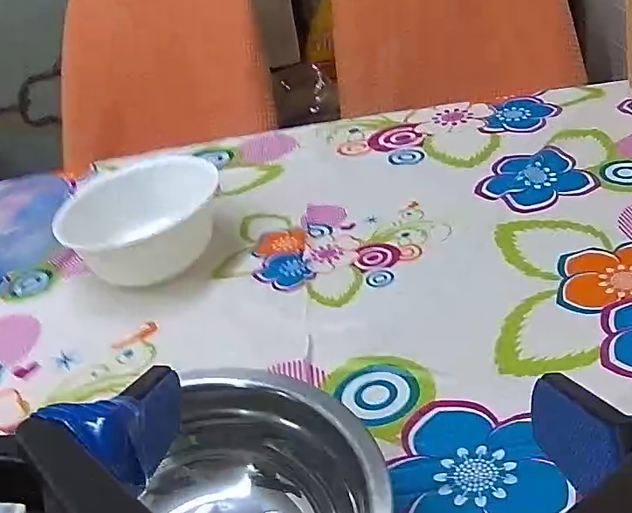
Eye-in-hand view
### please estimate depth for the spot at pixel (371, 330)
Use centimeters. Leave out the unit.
34.6

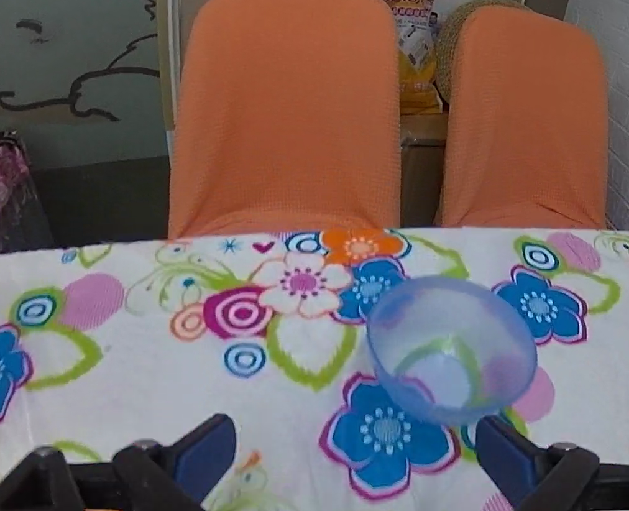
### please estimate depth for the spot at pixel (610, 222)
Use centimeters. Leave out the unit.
100.3

